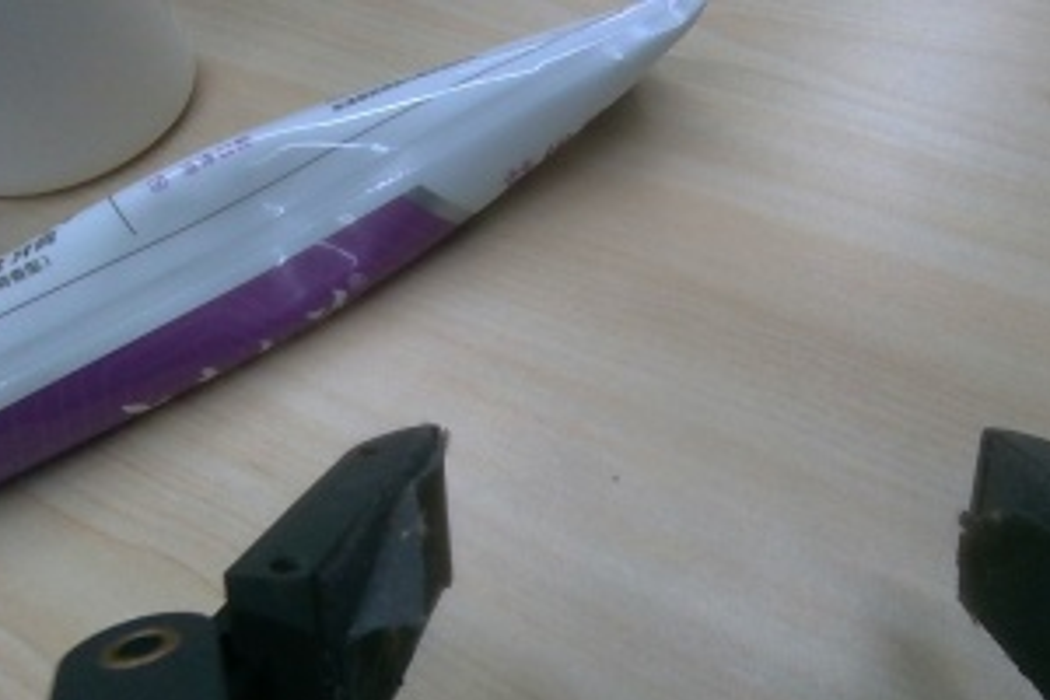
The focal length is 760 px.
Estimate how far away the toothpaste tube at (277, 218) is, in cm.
13.5
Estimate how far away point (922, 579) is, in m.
0.123
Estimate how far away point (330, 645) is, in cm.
6.5
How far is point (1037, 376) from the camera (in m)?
0.141
